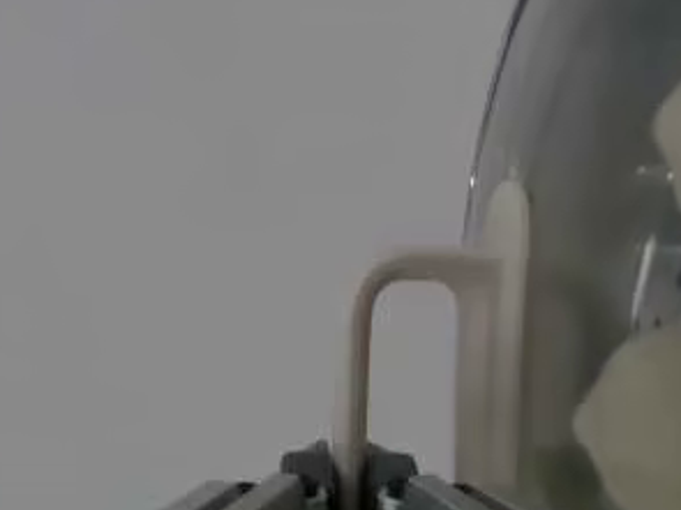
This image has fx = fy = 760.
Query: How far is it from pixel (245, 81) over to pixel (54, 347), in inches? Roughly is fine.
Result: 8 inches
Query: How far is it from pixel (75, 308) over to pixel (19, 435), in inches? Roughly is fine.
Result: 3 inches
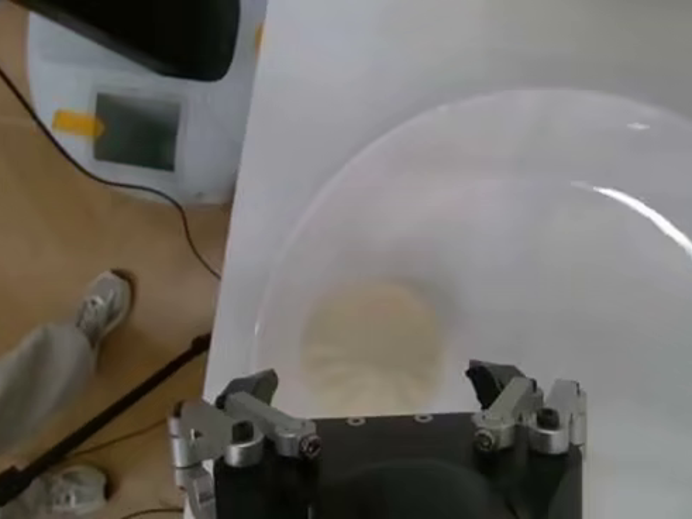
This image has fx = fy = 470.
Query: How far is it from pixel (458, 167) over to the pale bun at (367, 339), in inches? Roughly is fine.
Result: 5 inches
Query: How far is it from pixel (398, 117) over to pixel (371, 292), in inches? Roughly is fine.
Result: 4 inches
